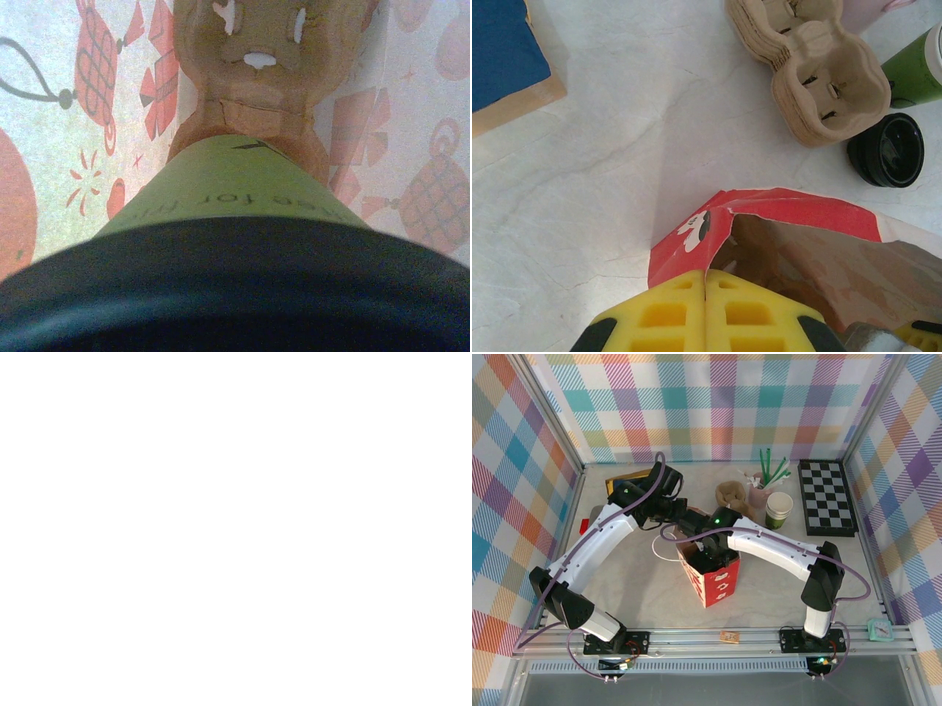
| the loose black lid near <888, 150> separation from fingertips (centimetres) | 36.3 |
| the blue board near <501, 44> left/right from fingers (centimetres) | left: 19.5 |
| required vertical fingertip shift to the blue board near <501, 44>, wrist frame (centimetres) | up: 6.7 |
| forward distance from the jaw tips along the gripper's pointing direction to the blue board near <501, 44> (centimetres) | 23.7 |
